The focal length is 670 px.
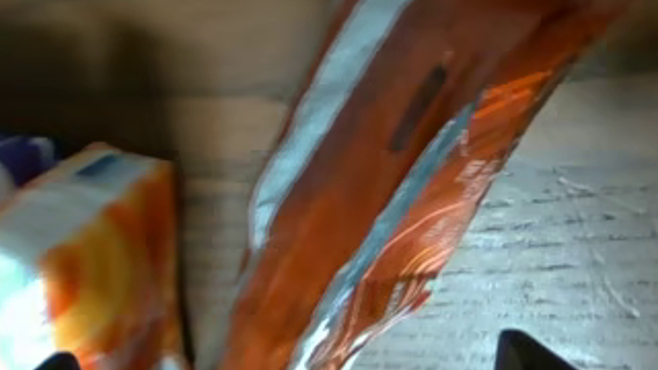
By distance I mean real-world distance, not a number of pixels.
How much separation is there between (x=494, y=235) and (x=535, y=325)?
2.2cm

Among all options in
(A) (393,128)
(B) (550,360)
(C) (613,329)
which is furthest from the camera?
(C) (613,329)

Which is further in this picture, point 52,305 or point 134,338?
point 134,338

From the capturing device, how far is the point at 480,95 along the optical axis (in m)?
0.112

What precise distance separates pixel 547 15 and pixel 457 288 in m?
0.063

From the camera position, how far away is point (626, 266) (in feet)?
0.440

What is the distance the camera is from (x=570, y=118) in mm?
125

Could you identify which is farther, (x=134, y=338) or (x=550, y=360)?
(x=134, y=338)

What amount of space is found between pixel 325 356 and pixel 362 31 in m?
0.061

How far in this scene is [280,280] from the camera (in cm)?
12.7

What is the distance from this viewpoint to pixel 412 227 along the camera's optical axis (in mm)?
122

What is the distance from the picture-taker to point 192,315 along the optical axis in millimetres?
179

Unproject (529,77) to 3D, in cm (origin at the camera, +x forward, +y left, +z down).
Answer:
(11.4, -3.3, -1.8)

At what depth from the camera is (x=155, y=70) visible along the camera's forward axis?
0.496 ft

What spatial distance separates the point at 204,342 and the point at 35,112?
0.077 m

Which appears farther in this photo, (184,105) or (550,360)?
(184,105)

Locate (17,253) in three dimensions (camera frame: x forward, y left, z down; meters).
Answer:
(0.121, 0.059, 0.013)

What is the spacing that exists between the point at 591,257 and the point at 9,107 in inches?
5.73

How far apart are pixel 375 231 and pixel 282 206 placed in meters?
0.020

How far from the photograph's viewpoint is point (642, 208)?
128mm

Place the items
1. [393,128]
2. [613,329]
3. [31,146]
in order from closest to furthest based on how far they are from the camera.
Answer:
[393,128] → [613,329] → [31,146]

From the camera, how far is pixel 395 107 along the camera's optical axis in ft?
0.380

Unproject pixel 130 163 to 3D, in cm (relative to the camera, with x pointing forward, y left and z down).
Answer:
(15.6, 4.7, -0.5)
